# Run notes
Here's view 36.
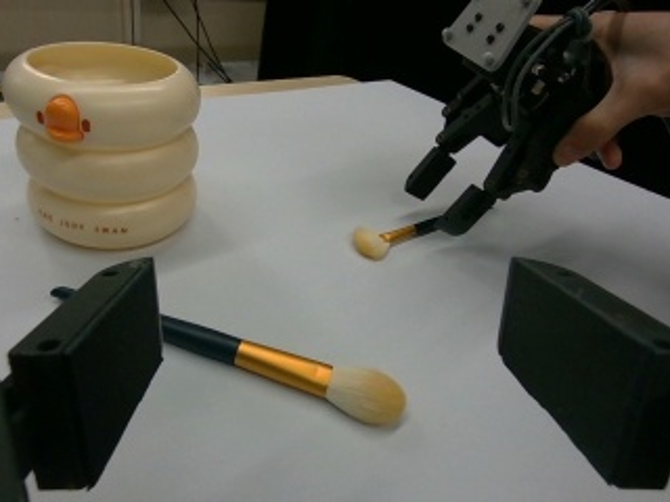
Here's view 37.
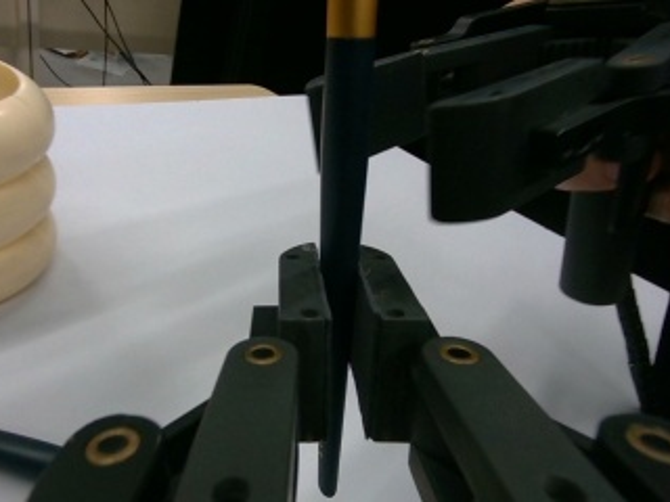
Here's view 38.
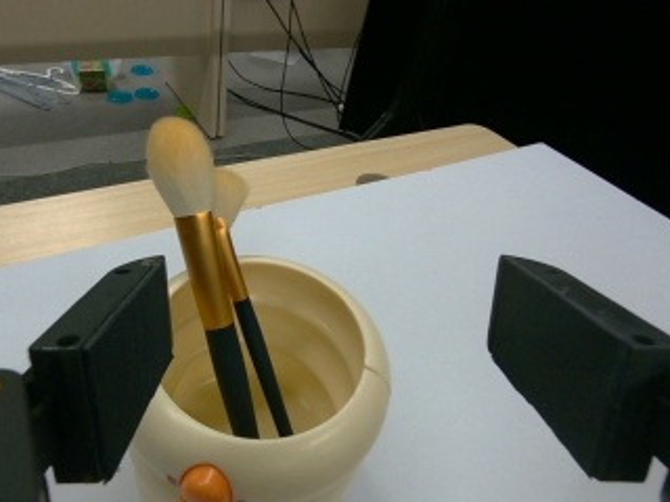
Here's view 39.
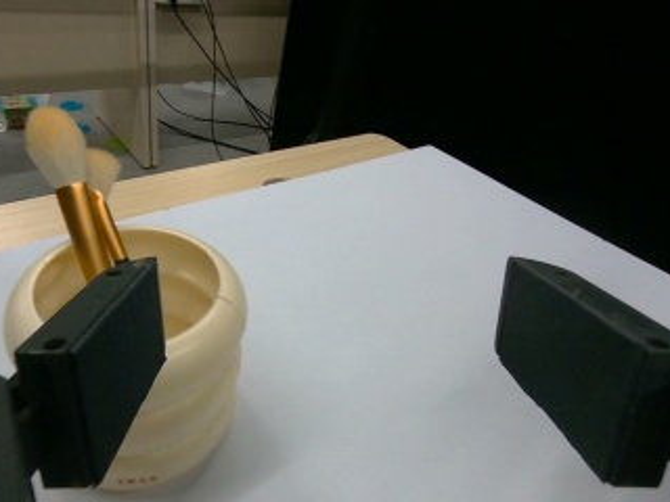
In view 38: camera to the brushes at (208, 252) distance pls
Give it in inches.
Estimated at 6.5 inches.

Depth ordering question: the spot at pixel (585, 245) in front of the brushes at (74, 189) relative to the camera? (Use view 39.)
no

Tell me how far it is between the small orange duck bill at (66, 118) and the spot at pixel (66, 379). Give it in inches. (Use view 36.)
It comes to 7.5 inches.

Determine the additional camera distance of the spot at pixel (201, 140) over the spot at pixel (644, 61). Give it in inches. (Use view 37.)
I'd say 13.2 inches.

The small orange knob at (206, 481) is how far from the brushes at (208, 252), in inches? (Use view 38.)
Best guess: 3.0 inches.

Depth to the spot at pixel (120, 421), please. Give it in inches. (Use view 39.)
Its depth is about 2.9 inches.

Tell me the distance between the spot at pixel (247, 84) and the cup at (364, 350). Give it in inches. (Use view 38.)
85.0 inches or so.

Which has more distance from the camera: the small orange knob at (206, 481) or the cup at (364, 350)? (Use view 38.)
That would be the cup.

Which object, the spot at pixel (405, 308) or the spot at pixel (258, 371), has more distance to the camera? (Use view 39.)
The spot at pixel (405, 308), I'd say.

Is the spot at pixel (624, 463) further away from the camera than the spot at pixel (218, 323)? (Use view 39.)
no

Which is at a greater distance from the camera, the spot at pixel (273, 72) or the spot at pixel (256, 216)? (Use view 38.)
The spot at pixel (273, 72) is more distant.

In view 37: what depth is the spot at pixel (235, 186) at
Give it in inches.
15.1 inches.

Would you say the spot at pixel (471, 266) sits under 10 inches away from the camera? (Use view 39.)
no

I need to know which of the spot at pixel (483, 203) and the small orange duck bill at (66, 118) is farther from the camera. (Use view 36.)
The spot at pixel (483, 203), it's more distant.

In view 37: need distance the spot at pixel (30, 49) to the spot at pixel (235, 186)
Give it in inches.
approx 58.1 inches

